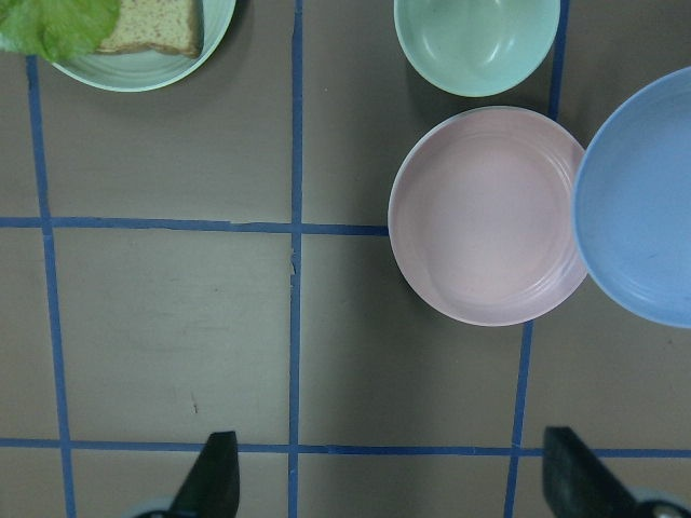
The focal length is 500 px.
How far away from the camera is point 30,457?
53.0 centimetres

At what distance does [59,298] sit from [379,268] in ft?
1.051

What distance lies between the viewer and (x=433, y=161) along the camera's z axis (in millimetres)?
466

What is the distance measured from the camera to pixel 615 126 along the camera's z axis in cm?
39.9

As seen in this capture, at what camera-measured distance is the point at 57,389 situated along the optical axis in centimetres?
51.6

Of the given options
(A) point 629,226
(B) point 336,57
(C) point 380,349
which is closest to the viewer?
(A) point 629,226

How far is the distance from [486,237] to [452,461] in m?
0.249

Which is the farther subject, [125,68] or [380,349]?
[380,349]

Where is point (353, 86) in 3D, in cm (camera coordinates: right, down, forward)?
(0.3, -16.0, 46.7)

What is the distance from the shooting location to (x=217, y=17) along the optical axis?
0.439 m

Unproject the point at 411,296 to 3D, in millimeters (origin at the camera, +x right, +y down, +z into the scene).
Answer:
(63, 39, 508)

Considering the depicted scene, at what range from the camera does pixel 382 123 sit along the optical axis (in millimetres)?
474

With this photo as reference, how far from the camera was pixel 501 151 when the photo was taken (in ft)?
1.547

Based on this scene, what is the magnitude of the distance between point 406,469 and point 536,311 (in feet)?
0.736

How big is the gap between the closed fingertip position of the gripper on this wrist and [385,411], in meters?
0.386

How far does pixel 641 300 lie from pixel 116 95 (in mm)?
506

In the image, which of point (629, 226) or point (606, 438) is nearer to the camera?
point (629, 226)

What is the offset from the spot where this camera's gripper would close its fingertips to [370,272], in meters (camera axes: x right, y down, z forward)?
(0.009, -0.044, 0.342)

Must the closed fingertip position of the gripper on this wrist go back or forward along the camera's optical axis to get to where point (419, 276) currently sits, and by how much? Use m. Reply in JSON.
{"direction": "forward", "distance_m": 0.323}

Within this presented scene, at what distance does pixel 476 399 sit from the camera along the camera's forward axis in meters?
0.532

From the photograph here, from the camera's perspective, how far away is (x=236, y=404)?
1.721ft

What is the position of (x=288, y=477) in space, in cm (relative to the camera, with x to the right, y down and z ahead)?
(-6.7, 23.9, 54.4)

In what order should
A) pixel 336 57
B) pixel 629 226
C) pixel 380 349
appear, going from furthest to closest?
pixel 380 349 > pixel 336 57 > pixel 629 226

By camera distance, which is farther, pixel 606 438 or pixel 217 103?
pixel 606 438

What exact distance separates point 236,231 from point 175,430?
0.225 m

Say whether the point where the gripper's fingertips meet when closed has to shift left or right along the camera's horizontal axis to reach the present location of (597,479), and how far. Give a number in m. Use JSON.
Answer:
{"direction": "right", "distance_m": 0.046}

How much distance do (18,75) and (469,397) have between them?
0.540 m
